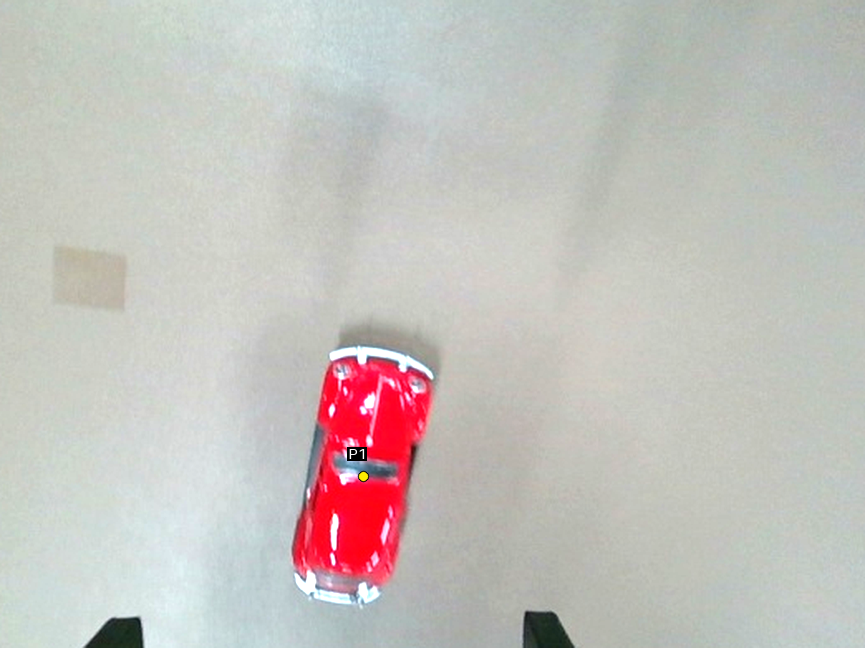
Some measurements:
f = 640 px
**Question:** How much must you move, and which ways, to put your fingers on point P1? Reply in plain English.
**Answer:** Head 4 mm to the right, 17 mm up and 97 mm forward.

